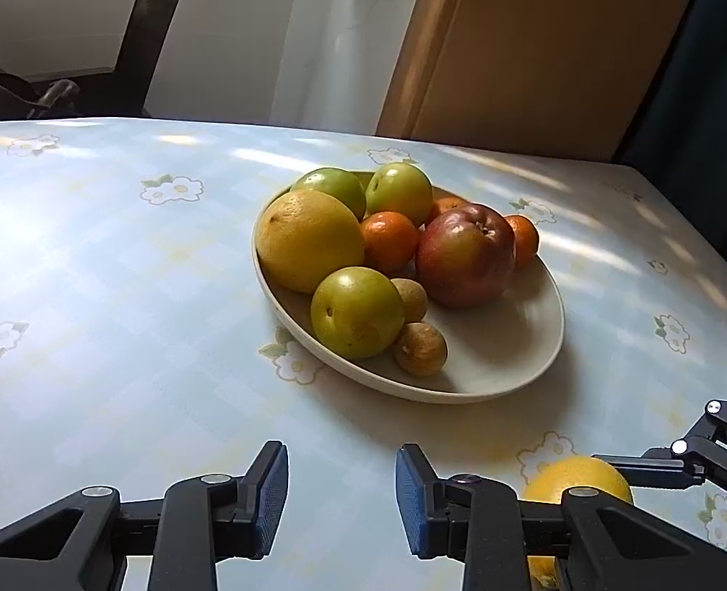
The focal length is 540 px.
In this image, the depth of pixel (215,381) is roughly 25.6 cm.
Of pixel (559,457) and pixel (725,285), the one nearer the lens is pixel (559,457).
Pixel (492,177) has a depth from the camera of 50.0 cm.
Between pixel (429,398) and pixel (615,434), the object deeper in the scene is pixel (615,434).
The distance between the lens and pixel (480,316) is 33.7 cm.
